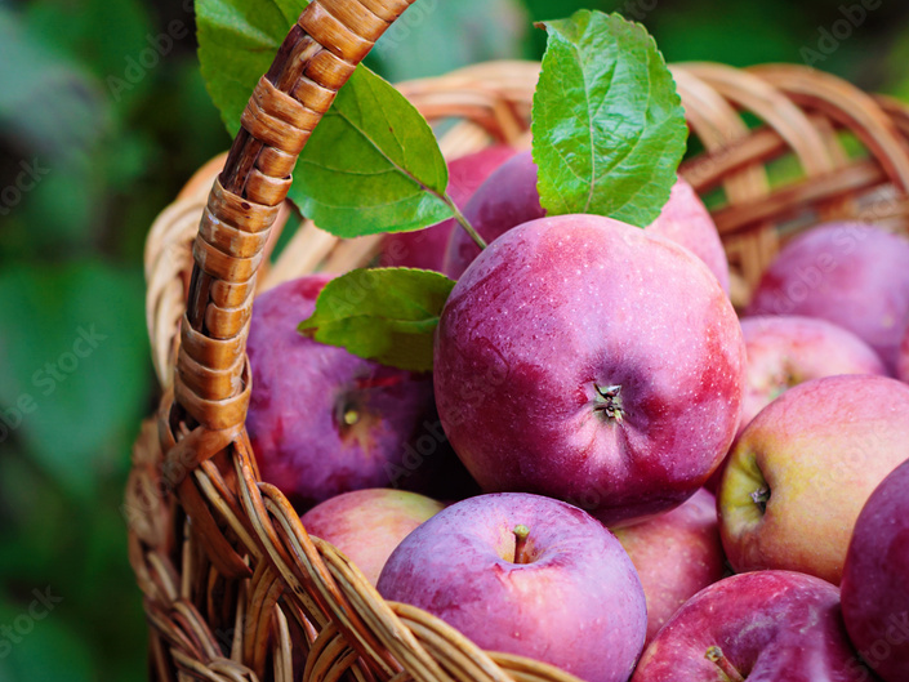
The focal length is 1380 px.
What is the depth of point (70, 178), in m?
0.499
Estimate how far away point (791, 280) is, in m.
0.450
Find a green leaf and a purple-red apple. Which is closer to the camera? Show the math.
Green leaf: at (58, 365), depth ≈ 48.3 cm
Purple-red apple: at (589, 368), depth ≈ 32.1 cm
Compare the depths: 32.1 < 48.3
Answer: purple-red apple
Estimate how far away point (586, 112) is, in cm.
35.6
